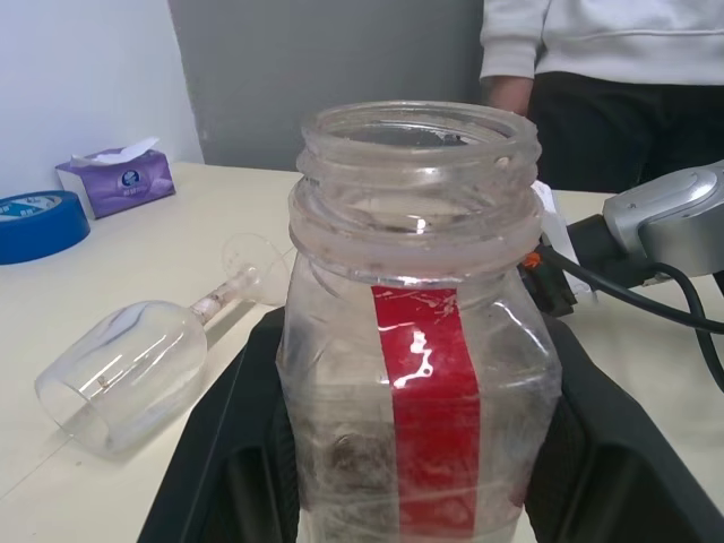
the point at 165,76 camera depth (mm): 776
depth difference (the point at 664,382 farther than the point at 580,475) (mm): 199
distant one of the point at 20,445, the point at 523,26: point at 523,26
distance camera to the point at 65,386 (mm): 249
depth of the point at 136,139 (mm): 734
